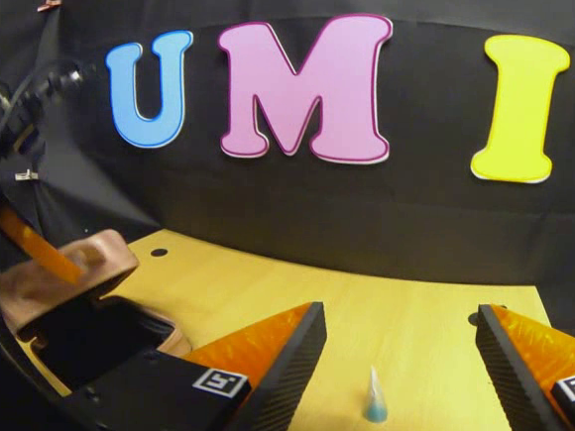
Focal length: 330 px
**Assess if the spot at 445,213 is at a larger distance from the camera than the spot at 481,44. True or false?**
True

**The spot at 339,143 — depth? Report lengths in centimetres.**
56.5 cm

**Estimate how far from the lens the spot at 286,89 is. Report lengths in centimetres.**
56.4 cm

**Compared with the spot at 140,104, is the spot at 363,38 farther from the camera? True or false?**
False

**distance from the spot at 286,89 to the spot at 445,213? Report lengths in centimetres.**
40.6 cm

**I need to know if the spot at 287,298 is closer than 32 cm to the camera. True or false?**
False

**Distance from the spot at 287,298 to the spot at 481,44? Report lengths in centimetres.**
66.9 cm

